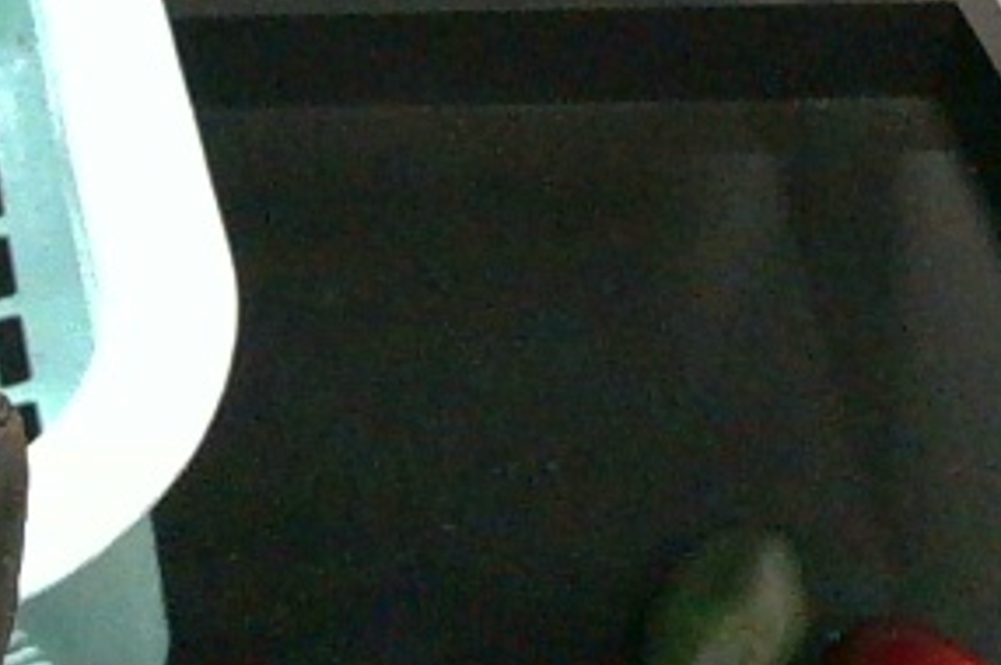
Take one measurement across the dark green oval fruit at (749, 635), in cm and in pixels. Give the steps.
Physical span ≈ 5.9 cm
Opposite edges: (645, 635), (806, 635)
Span in the image = 806 - 645 = 161 px
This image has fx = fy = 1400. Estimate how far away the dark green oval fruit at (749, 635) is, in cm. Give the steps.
Distance from the camera = focal length * physical span / span in the image = 1400 * 5.9 / 161 = 51.3 cm
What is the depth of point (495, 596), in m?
0.569
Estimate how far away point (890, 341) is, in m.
0.702
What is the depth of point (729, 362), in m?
0.691
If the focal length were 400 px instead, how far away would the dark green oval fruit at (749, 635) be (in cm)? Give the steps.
Distance from the camera = focal length * physical span / span in the image = 400 * 5.9 / 161 = 14.7 cm
